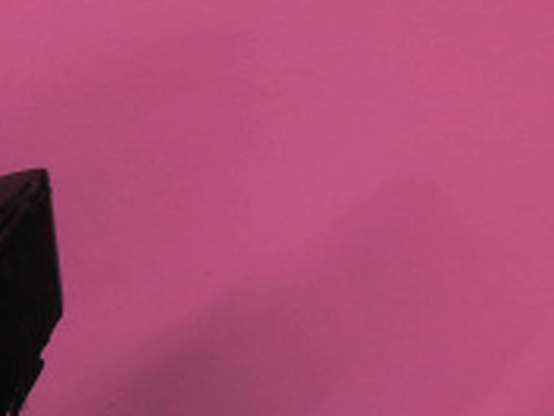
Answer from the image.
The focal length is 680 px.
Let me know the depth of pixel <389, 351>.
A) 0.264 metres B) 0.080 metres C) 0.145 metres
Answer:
C
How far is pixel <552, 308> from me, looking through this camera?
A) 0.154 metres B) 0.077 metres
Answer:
A
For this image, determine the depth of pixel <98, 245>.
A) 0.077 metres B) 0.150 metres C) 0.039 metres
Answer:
B
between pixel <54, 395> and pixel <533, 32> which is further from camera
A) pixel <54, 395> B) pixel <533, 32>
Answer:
B
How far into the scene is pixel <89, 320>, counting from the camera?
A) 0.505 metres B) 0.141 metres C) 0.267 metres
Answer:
B
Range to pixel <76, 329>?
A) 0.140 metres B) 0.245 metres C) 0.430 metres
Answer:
A
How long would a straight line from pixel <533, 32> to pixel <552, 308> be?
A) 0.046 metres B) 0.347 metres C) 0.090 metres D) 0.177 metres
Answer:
C
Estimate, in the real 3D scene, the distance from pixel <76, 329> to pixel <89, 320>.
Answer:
0.003 metres.
